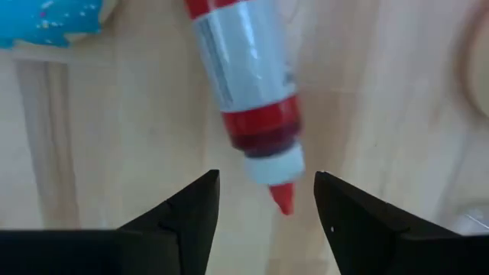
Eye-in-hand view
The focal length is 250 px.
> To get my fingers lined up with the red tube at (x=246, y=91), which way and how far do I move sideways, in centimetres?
1.0 cm left
